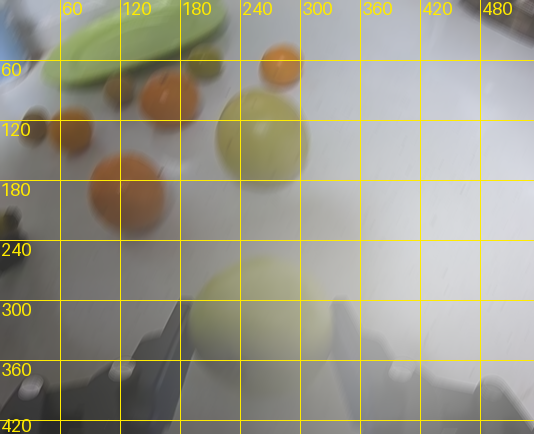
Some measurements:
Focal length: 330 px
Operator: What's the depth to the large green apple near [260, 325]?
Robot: I'd estimate 3.4 inches.
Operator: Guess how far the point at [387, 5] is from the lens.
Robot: Roughly 14.7 inches.
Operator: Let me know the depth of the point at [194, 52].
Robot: That's 9.3 inches.
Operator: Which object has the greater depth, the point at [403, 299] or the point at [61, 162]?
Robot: I think the point at [61, 162].
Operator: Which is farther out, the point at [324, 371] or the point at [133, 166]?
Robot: I think the point at [133, 166].
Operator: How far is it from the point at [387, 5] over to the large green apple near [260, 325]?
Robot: I get 18.7 inches.
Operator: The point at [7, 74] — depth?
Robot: Maybe 11.6 inches.
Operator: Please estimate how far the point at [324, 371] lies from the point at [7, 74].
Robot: Straight line: 18.8 inches.
